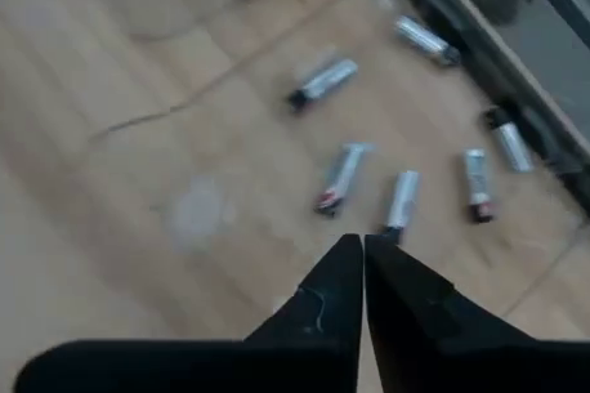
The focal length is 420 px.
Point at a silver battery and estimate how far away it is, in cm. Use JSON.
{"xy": [407, 184], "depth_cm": 27.8}
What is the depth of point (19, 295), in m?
0.233
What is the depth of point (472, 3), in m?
0.291
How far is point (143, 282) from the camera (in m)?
0.246
